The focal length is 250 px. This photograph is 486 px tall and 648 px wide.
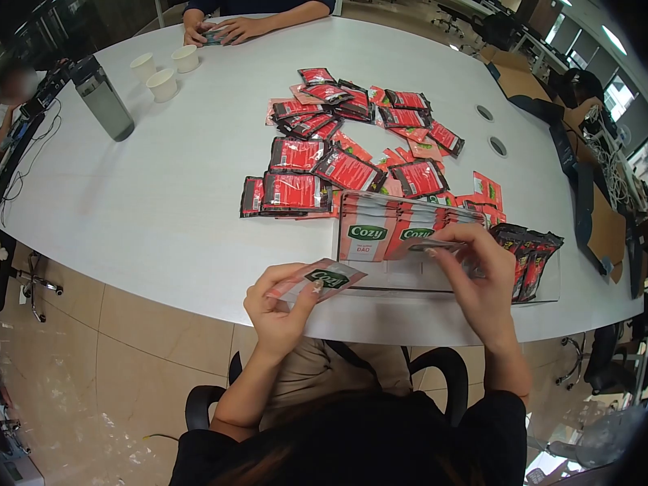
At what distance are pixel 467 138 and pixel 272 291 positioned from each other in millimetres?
856

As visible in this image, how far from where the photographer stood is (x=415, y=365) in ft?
1.807

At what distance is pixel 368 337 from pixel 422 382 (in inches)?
37.05

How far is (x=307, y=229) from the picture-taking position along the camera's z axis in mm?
332

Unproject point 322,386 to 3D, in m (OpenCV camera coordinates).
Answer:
(0.002, 0.269, 0.410)

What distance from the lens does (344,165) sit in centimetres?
35.0

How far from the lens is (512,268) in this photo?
0.168 m

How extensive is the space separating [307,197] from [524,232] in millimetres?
323

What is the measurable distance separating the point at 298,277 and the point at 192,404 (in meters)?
0.397

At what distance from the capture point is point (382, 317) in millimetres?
306

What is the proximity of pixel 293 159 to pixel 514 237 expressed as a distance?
1.130 ft

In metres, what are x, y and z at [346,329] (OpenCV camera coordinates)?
(0.029, 0.106, 0.292)

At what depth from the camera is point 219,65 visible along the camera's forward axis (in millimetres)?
472

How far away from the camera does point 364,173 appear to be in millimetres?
349

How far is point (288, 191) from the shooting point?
0.331 meters

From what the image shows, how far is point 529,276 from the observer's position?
31.3 cm

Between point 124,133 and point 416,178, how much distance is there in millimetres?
572

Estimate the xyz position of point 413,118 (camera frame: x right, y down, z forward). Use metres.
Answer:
(0.177, -0.241, 0.417)
